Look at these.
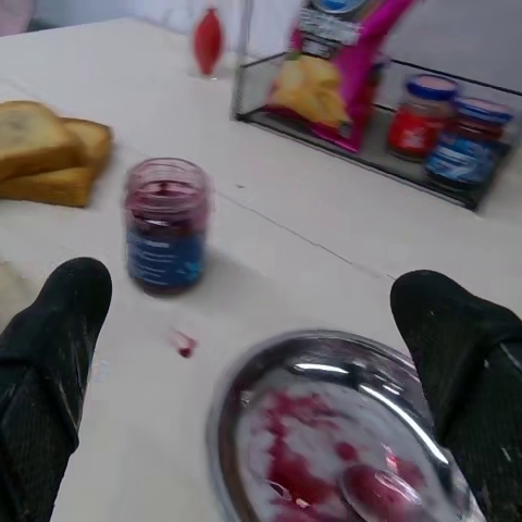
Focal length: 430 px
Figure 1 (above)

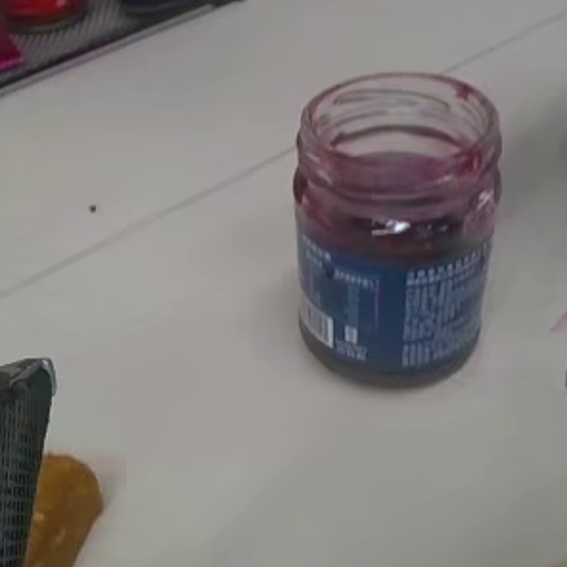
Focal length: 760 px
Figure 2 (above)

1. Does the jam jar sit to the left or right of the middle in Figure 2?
right
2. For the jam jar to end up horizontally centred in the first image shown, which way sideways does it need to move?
right
